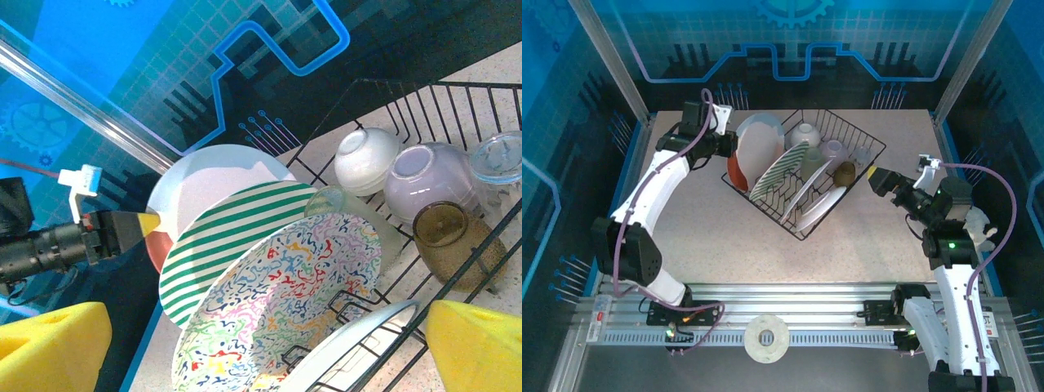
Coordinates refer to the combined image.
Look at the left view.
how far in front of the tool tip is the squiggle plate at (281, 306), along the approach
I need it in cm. The squiggle plate at (281, 306): 15.8 cm.
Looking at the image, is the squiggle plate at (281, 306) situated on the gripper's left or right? Right.
